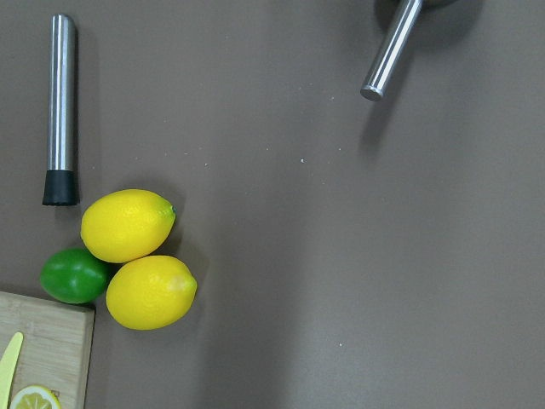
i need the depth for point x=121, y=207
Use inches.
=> 13.9 inches
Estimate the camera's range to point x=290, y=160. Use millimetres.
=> 382 millimetres
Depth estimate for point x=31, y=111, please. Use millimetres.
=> 441 millimetres
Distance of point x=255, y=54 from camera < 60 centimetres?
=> Yes
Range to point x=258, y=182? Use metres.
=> 0.387 metres
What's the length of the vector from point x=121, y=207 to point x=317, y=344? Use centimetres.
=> 21.9 centimetres
